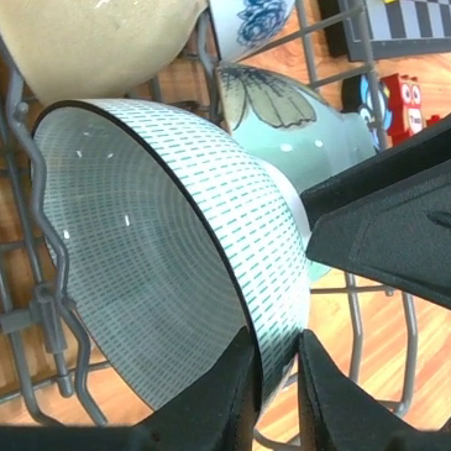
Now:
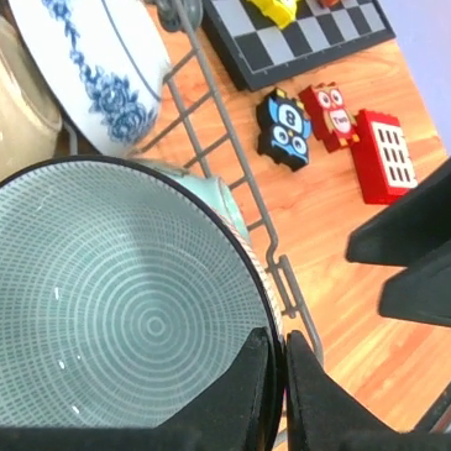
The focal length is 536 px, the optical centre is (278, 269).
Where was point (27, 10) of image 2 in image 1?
out of view
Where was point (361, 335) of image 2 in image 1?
[388, 356]
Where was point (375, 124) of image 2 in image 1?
hidden
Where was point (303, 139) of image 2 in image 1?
[382, 130]
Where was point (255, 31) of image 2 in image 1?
out of view
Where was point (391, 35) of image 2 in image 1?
out of view
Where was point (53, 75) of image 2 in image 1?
out of view
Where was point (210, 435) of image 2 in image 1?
on the gripper
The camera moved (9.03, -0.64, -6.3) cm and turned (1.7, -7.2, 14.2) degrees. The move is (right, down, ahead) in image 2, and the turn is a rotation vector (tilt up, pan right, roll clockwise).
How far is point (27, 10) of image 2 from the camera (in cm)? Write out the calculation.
In image 1: out of view, so can't triangulate
Depth by eye ≈ 26.6 cm
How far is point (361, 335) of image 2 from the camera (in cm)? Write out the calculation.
In image 1: (388, 356)
Lens distortion: small
With the camera's turn undone = (388, 356) rotated by (-1.7, 7.2, -14.2) degrees = (482, 336)
Disparity in x = 482 - 361 = 121 px
Pixels from centre = 482 - 278 = 204 px
Depth = (focal length * move right - pixels from centre * move ahead) / disparity = (536 * 9.03 - 204 * (-6.3)) / 121 = (4840.08 - (-1285.2)) / 121 = 6125.28 / 121 = 50.6 cm
